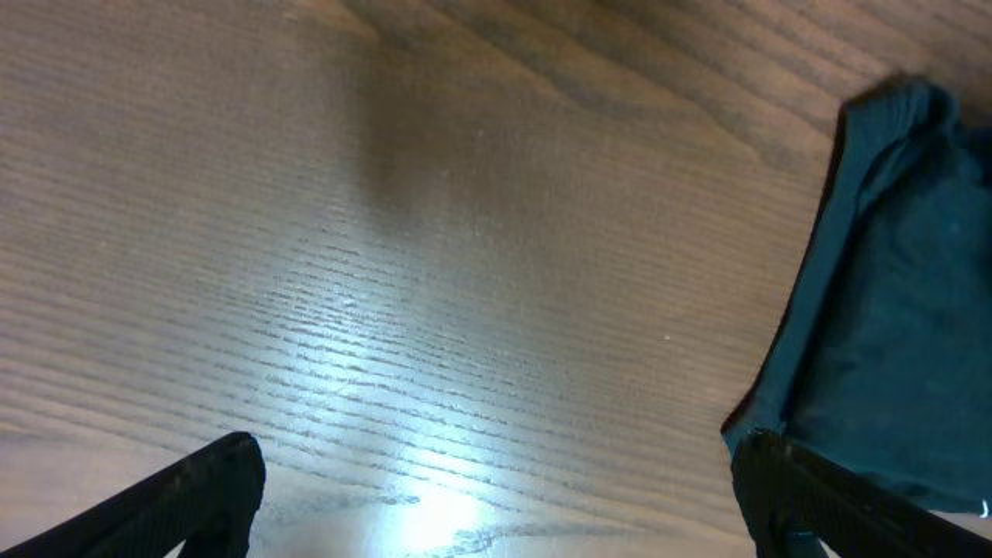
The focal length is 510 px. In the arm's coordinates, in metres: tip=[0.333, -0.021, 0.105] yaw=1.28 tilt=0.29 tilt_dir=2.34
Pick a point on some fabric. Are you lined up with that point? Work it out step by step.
Fabric: pixel (873, 388)
Spot straight below the gripper: (456, 304)
Offset right in the picture ≈ 0.203 m
Offset up in the picture ≈ -0.047 m
Picture right, in the arm's axes = (cos(yaw), sin(yaw)) = (cos(1.28), sin(1.28)) = (0.287, 0.958)
Picture up, in the arm's axes = (-sin(yaw), cos(yaw)) = (-0.958, 0.287)
Move = offset right * picture right + offset up * picture up = 0.203 * (0.287, 0.958) + (-0.047) * (-0.958, 0.287) = (0.103, 0.181) m
New position = tip + move = (0.333, -0.021) + (0.103, 0.181) = (0.436, 0.160) m
Length of the move = sqrt(0.103^2 + 0.181^2) = 0.208 m
Lined up (within 0.02 m)? 0.208 >= 0.02, so no
